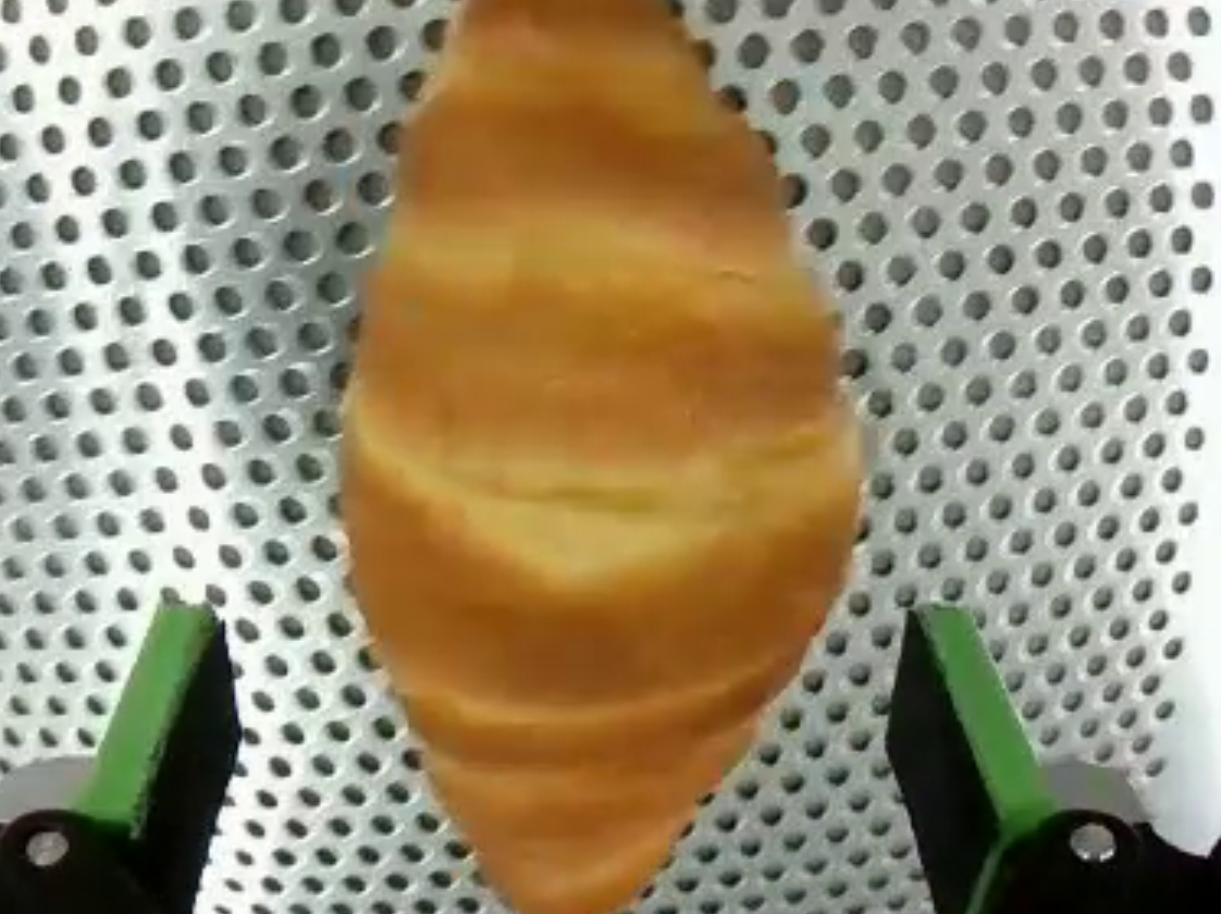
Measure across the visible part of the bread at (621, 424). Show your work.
True span ≈ 6.3 cm
Edges: (344, 460), (846, 395)
Span in the image = √((846 − 344)² + (460 − 395)²) = 506 px
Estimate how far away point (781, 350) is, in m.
0.136
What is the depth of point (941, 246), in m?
0.174
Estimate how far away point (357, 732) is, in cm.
19.2
